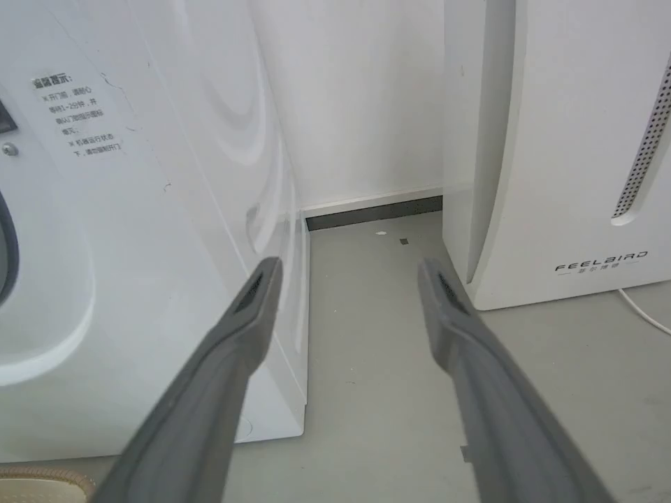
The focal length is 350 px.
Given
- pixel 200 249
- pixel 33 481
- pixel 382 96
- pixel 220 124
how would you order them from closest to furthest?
pixel 200 249 < pixel 220 124 < pixel 33 481 < pixel 382 96

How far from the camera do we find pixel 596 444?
42.5 centimetres

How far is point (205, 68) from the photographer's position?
0.323 meters

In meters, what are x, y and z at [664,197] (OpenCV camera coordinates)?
(0.438, -0.072, 0.432)

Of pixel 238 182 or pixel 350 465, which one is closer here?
pixel 238 182

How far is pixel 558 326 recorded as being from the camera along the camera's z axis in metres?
0.560

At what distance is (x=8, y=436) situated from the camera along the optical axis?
1.473ft

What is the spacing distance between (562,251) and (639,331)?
0.200 metres

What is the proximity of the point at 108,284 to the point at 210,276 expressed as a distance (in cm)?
8.2

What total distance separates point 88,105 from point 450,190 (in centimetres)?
53.1

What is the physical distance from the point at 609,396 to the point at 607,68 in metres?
0.428

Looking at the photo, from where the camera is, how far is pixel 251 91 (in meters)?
0.499

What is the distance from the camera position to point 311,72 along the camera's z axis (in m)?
0.658

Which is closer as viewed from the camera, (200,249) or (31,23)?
(31,23)

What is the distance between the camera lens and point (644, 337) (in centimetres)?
51.5

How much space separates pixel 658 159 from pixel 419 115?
417 mm

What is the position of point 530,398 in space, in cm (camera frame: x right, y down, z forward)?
(3.9, 2.9, 6.7)

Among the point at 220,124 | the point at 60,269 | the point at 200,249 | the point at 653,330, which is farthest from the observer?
the point at 653,330

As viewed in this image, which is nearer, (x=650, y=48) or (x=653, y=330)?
(x=650, y=48)

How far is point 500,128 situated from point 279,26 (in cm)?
44.1

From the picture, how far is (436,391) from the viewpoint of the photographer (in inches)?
20.47

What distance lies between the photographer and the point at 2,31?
16.8 cm

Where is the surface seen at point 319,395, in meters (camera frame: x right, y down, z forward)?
(-0.026, 0.230, 0.550)
